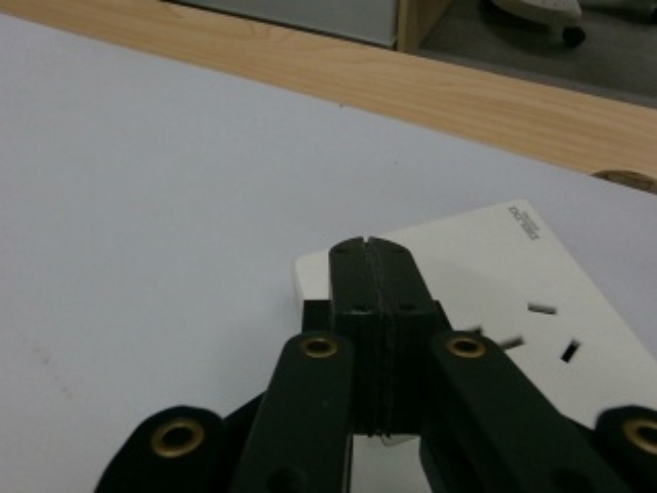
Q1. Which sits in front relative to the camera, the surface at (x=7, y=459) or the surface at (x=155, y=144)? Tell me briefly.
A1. I'd say the surface at (x=7, y=459).

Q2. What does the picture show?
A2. A closed black robotic gripper is held over a flat white object with dark slots, on a pale tabletop.

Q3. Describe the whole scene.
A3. A black gripper with brass-coloured joints reaches over a pale table surface, partly covering a flat white object with dark slots and small printed text. A light wood edge runs along the far side of the table. Beyond it are a grey panel and a dark floor with part of a wheeled base.

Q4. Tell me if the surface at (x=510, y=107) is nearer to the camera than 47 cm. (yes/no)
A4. yes

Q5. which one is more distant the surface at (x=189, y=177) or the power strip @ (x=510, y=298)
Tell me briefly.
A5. The surface at (x=189, y=177), by depth.

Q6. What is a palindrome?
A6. It is a word or phrase that reads the same forwards and backwards.

